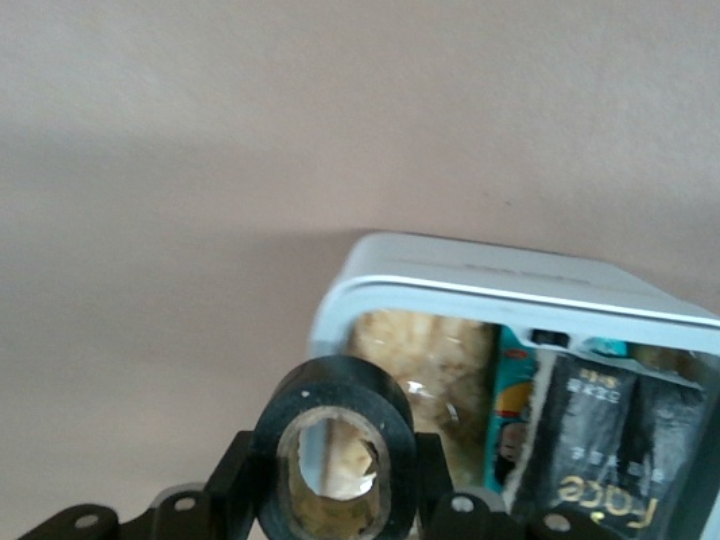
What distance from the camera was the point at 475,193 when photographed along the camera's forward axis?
0.867 feet

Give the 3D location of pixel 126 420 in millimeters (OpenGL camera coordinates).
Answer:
(-140, -90, -310)

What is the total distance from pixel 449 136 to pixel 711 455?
0.565ft

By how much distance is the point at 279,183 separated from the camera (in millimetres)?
270

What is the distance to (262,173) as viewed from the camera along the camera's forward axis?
0.269 metres

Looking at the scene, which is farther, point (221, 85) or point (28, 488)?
point (28, 488)

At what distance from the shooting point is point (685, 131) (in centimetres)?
25.1

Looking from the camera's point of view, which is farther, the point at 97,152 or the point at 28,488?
the point at 28,488

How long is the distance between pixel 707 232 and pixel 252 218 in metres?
0.233

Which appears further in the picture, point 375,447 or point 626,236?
point 626,236

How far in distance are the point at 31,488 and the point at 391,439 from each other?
0.302m

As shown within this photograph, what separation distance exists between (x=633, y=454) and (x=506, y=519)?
72 mm

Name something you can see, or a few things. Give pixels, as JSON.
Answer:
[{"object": "black tape ring", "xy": [337, 481]}]

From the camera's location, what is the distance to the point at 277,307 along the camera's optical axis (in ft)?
0.939

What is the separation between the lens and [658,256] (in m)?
0.266

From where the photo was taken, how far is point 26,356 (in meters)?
0.305

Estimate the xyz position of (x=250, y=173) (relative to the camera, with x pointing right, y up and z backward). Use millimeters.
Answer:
(-56, 49, -270)

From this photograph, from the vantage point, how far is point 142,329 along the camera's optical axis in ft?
0.967
